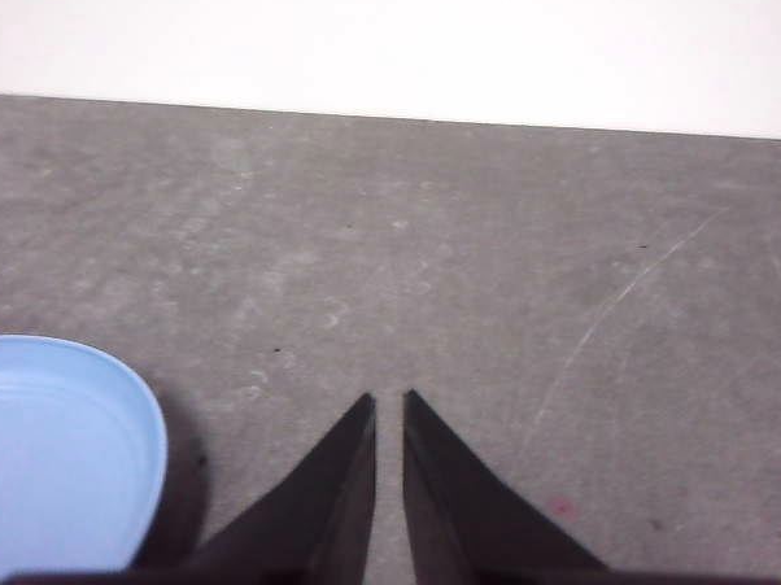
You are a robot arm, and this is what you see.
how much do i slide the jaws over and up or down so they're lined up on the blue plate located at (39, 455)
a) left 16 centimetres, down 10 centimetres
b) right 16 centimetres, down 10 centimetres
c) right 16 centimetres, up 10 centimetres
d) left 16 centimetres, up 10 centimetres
a)

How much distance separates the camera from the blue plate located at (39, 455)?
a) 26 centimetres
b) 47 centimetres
a)

